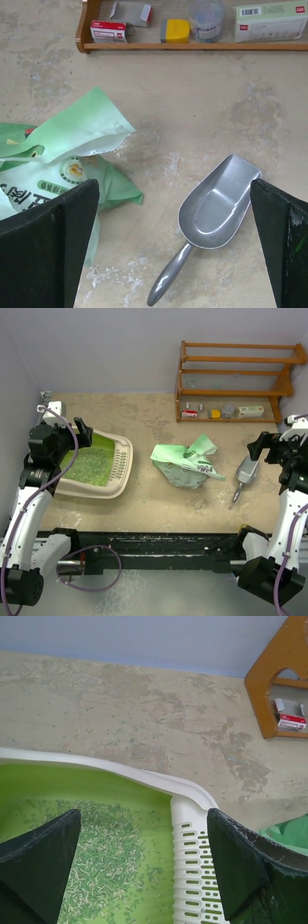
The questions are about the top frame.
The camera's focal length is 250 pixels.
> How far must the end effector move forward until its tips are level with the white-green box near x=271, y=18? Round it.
around 34 cm
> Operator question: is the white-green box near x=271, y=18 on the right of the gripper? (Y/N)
Y
